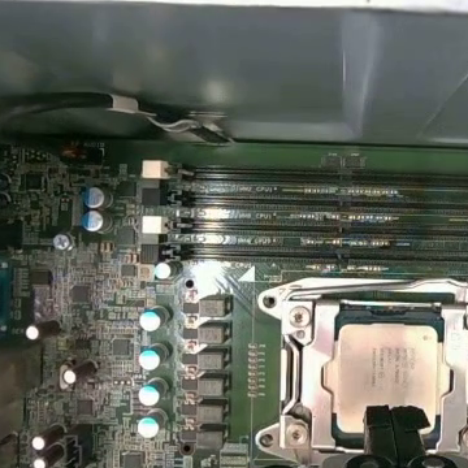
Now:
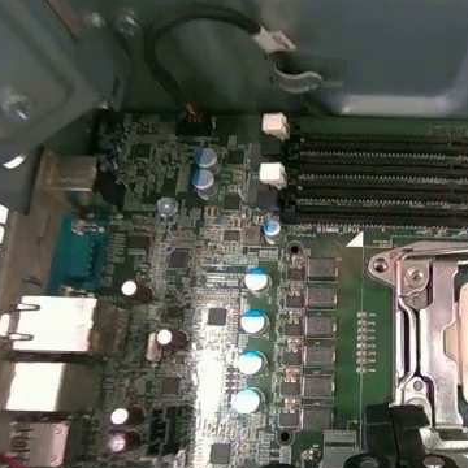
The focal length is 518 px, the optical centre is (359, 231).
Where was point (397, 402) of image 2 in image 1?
[282, 424]
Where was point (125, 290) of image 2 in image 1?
[29, 334]
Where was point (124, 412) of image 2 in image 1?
[41, 440]
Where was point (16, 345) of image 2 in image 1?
out of view
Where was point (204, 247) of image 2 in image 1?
[104, 282]
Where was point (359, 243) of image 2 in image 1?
[250, 278]
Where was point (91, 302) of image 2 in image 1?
out of view
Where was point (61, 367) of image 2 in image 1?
out of view
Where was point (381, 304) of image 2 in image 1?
[271, 336]
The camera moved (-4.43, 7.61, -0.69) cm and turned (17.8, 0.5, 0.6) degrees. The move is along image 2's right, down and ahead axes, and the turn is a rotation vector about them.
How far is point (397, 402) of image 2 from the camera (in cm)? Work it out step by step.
Same point in image 1: (282, 424)
Lens distortion: small
With the camera's turn undone = (282, 424) rotated by (-17.8, -0.5, -0.6) degrees = (265, 641)
Shift in y = 641 - 402 = 239 px
Pixels from centre = 641 - 231 = 410 px
Depth = (focal length · move down - pixels from centre · move ahead) / shift = (518 · 7.61 - 410 · (-0.69)) / 239 = (3941.98 - (-282.9)) / 239 = 4224.88 / 239 = 17.7 cm
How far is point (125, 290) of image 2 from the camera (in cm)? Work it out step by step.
Same point in image 1: (29, 334)
Lens distortion: too large to triangulate
Estimated depth ≈ 17.6 cm
